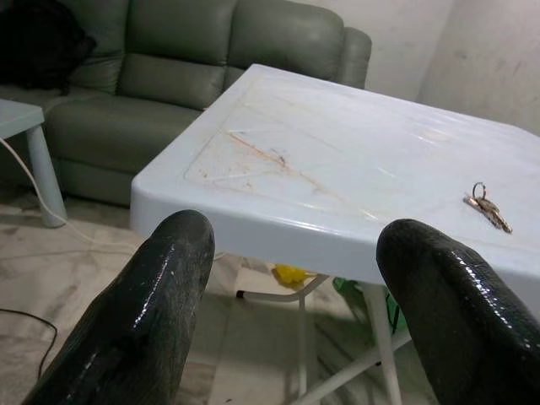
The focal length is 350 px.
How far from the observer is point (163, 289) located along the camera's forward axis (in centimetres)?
6.4

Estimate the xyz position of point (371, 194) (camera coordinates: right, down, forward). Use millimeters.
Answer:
(99, -8, 344)

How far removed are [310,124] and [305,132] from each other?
0.157 ft

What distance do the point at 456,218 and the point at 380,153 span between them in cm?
15.9

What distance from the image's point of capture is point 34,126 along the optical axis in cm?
108.9

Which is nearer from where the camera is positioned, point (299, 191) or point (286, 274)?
point (299, 191)

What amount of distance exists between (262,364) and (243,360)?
5.5 cm

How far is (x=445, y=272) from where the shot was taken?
2.83 inches

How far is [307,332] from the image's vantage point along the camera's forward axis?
107.9cm

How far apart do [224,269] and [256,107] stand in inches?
31.91

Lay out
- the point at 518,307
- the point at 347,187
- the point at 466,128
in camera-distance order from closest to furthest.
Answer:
the point at 518,307
the point at 347,187
the point at 466,128

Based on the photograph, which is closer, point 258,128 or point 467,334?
point 467,334

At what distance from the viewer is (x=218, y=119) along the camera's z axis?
460 mm

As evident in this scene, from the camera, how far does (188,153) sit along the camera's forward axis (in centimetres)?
34.1

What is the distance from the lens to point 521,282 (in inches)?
10.61

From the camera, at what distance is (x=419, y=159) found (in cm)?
48.1

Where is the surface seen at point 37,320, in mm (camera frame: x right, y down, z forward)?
(-649, 324, 938)

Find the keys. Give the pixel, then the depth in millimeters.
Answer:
[487, 207], 359 millimeters
